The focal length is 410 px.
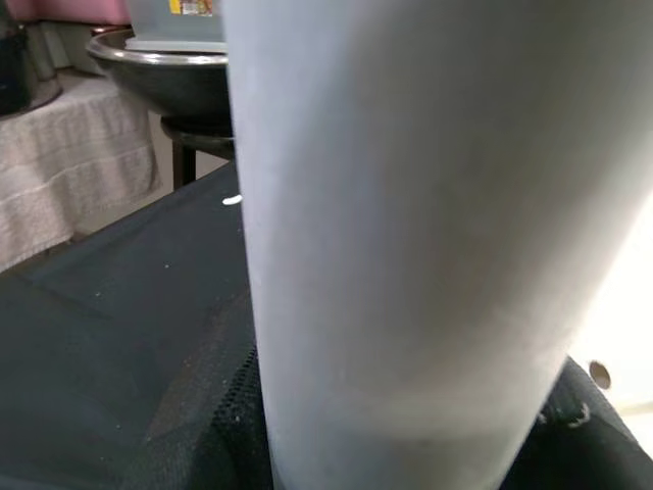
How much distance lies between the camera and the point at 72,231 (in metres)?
0.72

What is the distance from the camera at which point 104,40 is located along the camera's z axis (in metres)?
0.59

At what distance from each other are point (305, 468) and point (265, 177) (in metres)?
0.04

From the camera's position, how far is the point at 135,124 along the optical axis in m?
0.77

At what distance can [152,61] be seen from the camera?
0.52 m

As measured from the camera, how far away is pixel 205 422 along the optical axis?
0.184ft

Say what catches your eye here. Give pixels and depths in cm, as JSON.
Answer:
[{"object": "leg", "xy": [408, 224], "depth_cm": 4.3}]

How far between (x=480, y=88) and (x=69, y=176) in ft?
2.62

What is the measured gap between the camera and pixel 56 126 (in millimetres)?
648

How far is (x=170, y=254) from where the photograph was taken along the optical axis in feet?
1.02

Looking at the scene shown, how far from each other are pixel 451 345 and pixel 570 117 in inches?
1.10

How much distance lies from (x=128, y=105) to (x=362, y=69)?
82.4 centimetres

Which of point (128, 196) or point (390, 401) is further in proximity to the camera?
point (128, 196)

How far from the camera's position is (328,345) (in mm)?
52

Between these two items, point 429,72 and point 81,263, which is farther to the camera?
point 81,263

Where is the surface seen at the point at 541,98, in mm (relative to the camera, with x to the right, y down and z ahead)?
(19, -13, 37)

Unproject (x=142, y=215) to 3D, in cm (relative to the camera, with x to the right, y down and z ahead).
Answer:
(-15.8, -2.0, 35.1)
